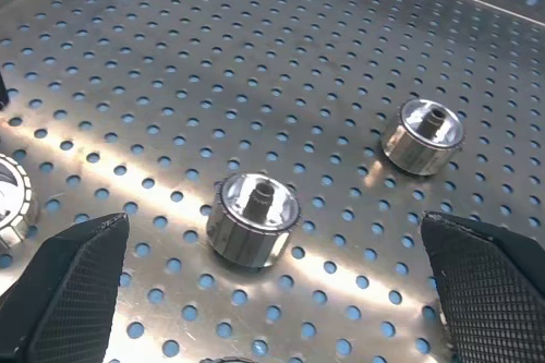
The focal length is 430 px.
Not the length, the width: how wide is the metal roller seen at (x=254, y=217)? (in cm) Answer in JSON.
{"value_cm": 3.3}
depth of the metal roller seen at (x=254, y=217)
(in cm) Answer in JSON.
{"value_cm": 17.7}
